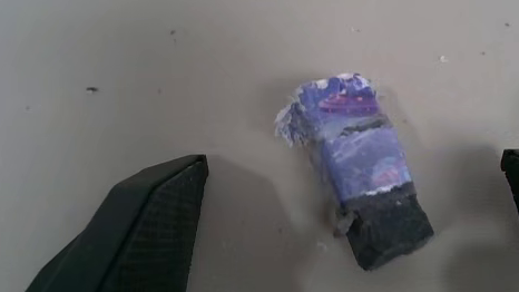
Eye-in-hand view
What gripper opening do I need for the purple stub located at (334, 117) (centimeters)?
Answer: 1.9 centimeters
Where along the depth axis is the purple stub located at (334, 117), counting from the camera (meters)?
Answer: 0.096 meters
